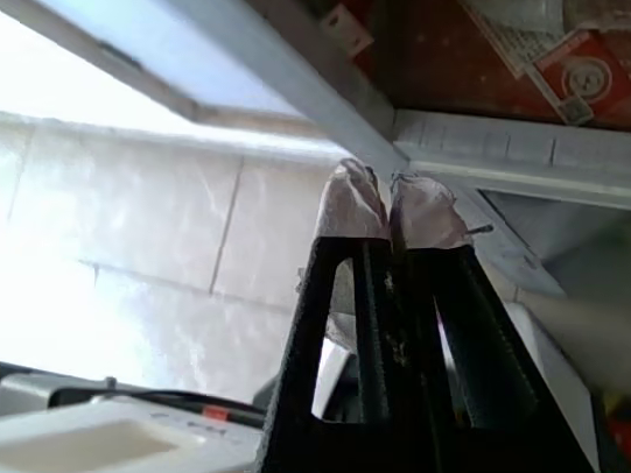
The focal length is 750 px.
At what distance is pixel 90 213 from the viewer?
1798 mm

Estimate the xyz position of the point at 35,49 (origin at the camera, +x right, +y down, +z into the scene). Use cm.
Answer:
(-40.9, -27.4, 110.4)

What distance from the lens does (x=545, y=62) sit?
408 mm

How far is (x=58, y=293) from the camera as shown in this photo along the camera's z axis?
182.8 cm

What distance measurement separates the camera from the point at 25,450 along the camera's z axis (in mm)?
415

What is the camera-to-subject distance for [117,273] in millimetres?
1753

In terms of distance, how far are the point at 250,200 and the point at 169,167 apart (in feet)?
0.746

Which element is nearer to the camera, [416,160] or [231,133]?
[416,160]

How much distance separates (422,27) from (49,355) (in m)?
1.601

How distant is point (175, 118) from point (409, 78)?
100.3cm

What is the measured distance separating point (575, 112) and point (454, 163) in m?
0.069

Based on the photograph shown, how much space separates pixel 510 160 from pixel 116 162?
1494 mm

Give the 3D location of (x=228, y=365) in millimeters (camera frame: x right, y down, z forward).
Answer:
(-184, 274, 1613)

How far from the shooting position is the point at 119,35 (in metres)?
1.085

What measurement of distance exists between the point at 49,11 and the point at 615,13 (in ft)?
2.844

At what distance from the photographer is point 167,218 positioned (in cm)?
170.3

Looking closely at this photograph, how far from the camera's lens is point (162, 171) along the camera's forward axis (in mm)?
1718

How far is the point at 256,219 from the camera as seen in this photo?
1.603m

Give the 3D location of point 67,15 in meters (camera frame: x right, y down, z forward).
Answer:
(-0.344, -0.306, 1.046)
